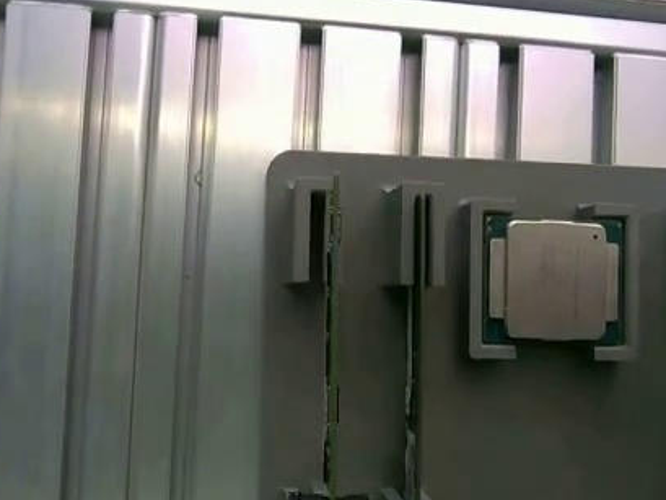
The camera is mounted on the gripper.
- From where this photo was taken, how far away is the spot at pixel (225,398)?
(A) 905 mm (B) 233 mm (C) 459 mm (D) 1784 mm
- (B) 233 mm
- distance camera the spot at pixel (44,422)
(A) 334 mm (B) 104 mm (C) 227 mm (D) 154 mm
- (C) 227 mm
- From the camera, how far is the spot at pixel (644,344)?
(A) 251 mm (B) 543 mm
- (A) 251 mm
- What depth does the camera see the spot at pixel (271,69) at?
(A) 483 mm (B) 248 mm
- (B) 248 mm
